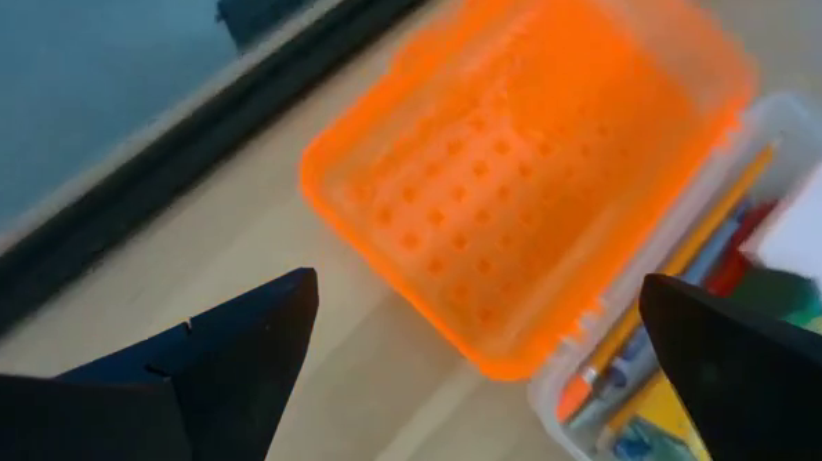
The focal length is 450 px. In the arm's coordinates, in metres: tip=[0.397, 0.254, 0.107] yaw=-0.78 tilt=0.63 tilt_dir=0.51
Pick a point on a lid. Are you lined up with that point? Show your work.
Lid: at (498, 175)
Where the gripper would land, going straight down: (419, 312)
Offset right in the picture ≈ 0.041 m
Offset up in the picture ≈ 0.068 m
Picture right, in the arm's axes = (cos(yaw), sin(yaw)) = (cos(-0.78), sin(-0.78)) = (0.711, -0.703)
Picture up, in the arm's axes = (-sin(yaw), cos(yaw)) = (0.703, 0.711)
Move = offset right × picture right + offset up × picture up = 0.041 × (0.711, -0.703) + 0.068 × (0.703, 0.711) = (0.077, 0.020) m
Goal = tip + move = (0.397, 0.254) + (0.077, 0.020) = (0.474, 0.274) m
Length of the move = √(0.077² + 0.020²) = 0.080 m
Lined up (within 0.02 m)? 0.080 ≥ 0.02, so no
